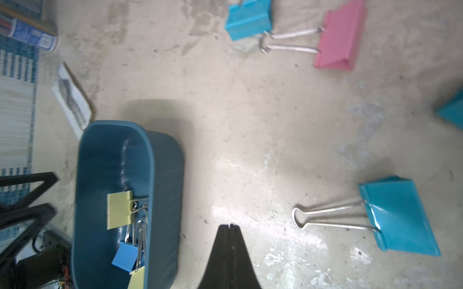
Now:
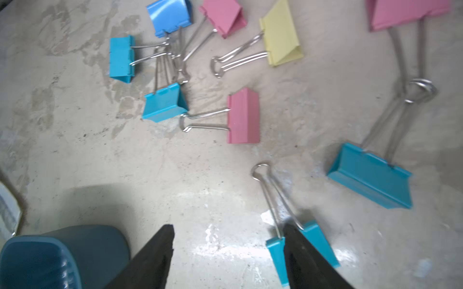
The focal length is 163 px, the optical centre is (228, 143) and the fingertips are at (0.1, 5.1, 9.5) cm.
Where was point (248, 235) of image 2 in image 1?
[313, 165]
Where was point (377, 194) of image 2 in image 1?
out of view
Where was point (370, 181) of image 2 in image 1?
out of view
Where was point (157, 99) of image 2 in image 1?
[243, 11]
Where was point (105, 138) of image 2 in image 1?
[175, 54]
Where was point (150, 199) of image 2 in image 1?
[212, 117]
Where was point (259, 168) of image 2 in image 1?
[344, 99]
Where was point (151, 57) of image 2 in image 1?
out of view
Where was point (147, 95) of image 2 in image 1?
[231, 7]
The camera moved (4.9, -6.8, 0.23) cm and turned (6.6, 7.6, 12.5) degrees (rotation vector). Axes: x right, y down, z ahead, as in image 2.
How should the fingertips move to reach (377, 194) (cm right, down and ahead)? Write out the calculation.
Match in image 1: out of view, so can't triangulate
Estimated depth ≈ 12.6 cm
Right of the camera ≈ 11.6 cm
Down from the camera ≈ 3.7 cm
From the fingertips = (right, down, depth) − fingertips = (11.6, 3.7, 12.6) − (0.1, 5.1, 9.5) = (11.5, -1.4, 3.1) cm
Would the fingertips close on that exact spot? no
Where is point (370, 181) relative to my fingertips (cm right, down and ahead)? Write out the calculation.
Match in image 1: out of view, so can't triangulate
Estimated depth ≈ 12.6 cm
Right of the camera = (x − centre x) × depth / focal length = (370 − 228) × 12.6 / 163 = 11.0 cm
Down from the camera = (y − centre y) × depth / focal length = (181 − 143) × 12.6 / 163 = 2.9 cm
From the fingertips = (right, down, depth) − fingertips = (11.0, 2.9, 12.6) − (0.1, 5.1, 9.5) = (10.9, -2.2, 3.1) cm
Would the fingertips close on that exact spot? no
